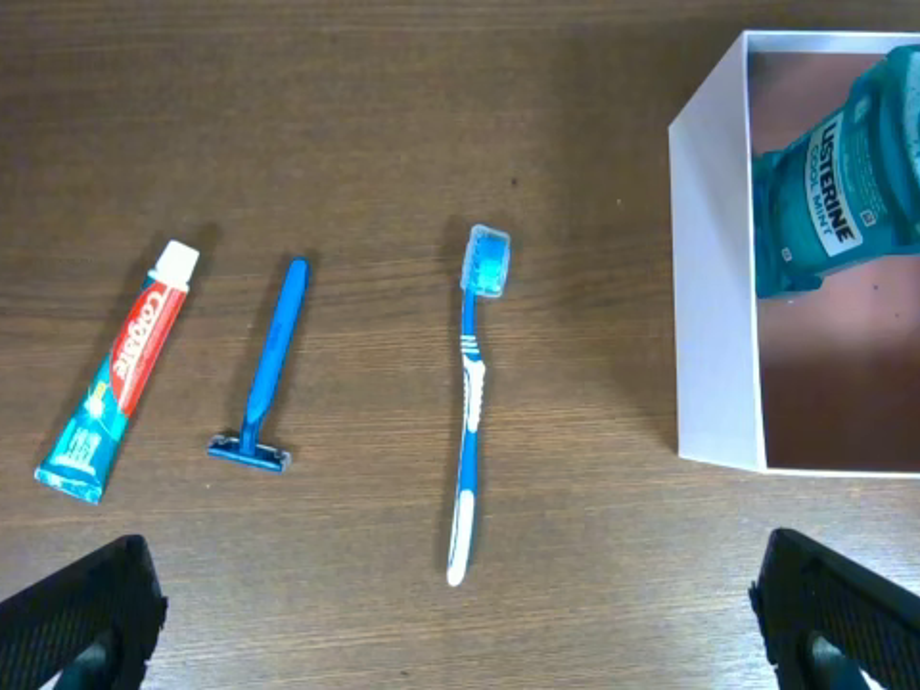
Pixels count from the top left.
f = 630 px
Prompt: If a vertical line through the gripper splits the frame and I delete the piece lacking the toothpaste tube, is it the right or left piece that gets deleted?
Response: Right

Prompt: If the camera were level and pointing due south, would the toothpaste tube be toward the east or west?
Response: East

Prompt: Suppose the photo is turned upside down. Does the mouthwash bottle @ column 873, row 190 end up nearer the bottom than the toothpaste tube?
Response: Yes

